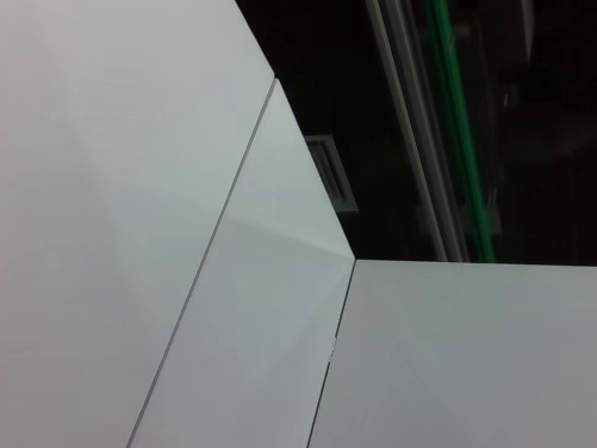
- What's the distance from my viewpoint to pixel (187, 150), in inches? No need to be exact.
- Pixel (187, 150) sits about 29 inches away.
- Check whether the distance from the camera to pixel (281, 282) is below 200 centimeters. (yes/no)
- yes
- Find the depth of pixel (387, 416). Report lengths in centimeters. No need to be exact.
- Roughly 104 centimeters from the viewpoint.
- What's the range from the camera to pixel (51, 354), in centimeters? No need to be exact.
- Close to 56 centimeters.
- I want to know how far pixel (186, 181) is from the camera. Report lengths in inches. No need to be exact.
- Depth: 29 inches.
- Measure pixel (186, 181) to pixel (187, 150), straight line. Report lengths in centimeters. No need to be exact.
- roughly 3 centimeters
